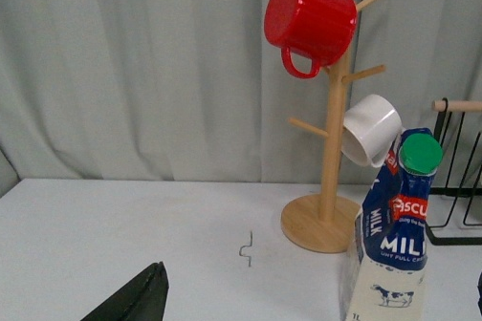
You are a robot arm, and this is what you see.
Lining my fingers up with the cup at 373,125 takes a sideways move of 10.4 cm to the right.
The cup at 373,125 lies ahead of the gripper tips, along the gripper axis, by 36.2 cm.
